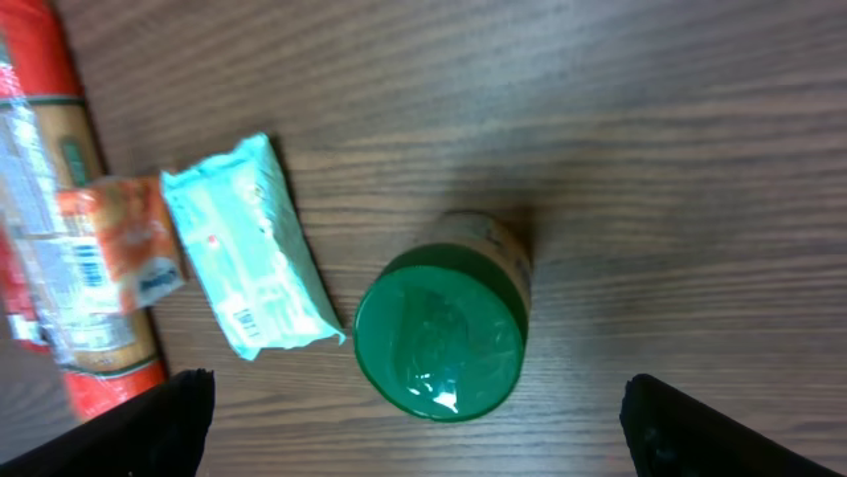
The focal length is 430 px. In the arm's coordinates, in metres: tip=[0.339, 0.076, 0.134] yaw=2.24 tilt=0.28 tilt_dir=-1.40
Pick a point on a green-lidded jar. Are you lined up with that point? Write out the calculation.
Green-lidded jar: pixel (442, 316)
Going straight down, the gripper lands at: (461, 289)
Offset right in the image ≈ -0.006 m
Offset up in the image ≈ -0.012 m
Image right, in the arm's axes = (cos(yaw), sin(yaw)) = (cos(2.24), sin(2.24)) = (-0.620, 0.784)
Image up, in the arm's axes = (-sin(yaw), cos(yaw)) = (-0.784, -0.620)
Move = offset right × image right + offset up × image up = -0.006 × (-0.620, 0.784) + (-0.012) × (-0.784, -0.620) = (0.013, 0.003) m
New position = tip + move = (0.339, 0.076) + (0.013, 0.003) = (0.352, 0.079) m
Distance to move = √(0.013² + 0.003²) = 0.013 m
Lined up (within 0.02 m)? 0.013 < 0.02, so yes
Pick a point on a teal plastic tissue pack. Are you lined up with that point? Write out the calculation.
Teal plastic tissue pack: pixel (228, 200)
Going straight down, the gripper lands at: (461, 289)
Offset right in the image ≈ -0.139 m
Offset up in the image ≈ 0.010 m
Image right, in the arm's axes = (cos(yaw), sin(yaw)) = (cos(2.24), sin(2.24)) = (-0.620, 0.784)
Image up, in the arm's axes = (-sin(yaw), cos(yaw)) = (-0.784, -0.620)
Move = offset right × image right + offset up × image up = -0.139 × (-0.620, 0.784) + 0.010 × (-0.784, -0.620) = (0.078, -0.115) m
New position = tip + move = (0.339, 0.076) + (0.078, -0.115) = (0.417, -0.039) m
Distance to move = √(0.078² + (-0.115)²) = 0.139 m
Lined up (within 0.02 m)? 0.139 ≥ 0.02, so no
